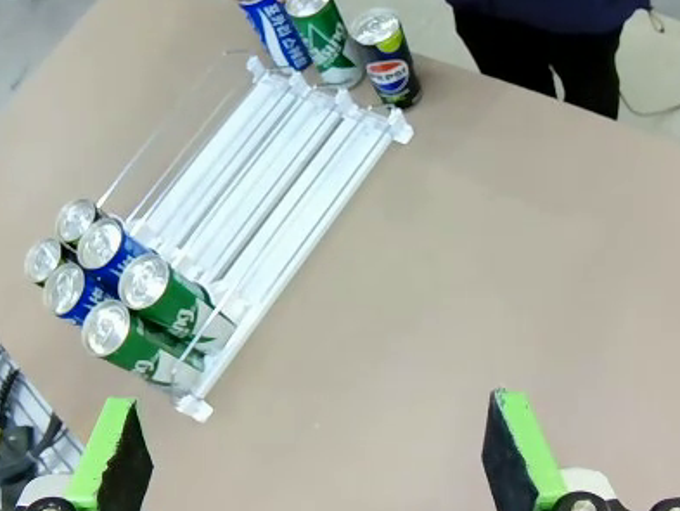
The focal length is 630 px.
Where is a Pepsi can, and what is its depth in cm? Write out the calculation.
Position in the image: (381, 45)
Edges: (366, 65), (409, 52)
Apparent size = √((409 - 366)² + (65 - 52)²) = 45 px
Actual size ≈ 4.7 cm
Depth = focal length × actual size / apparent size = 630 × 4.7 / 45 = 65.8 cm
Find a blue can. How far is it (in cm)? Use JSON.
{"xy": [73, 290], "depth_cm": 54.3}
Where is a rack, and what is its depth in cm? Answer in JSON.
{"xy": [246, 201], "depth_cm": 70.0}
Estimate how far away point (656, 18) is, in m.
1.733
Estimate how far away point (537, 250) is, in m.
0.567
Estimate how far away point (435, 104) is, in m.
0.685
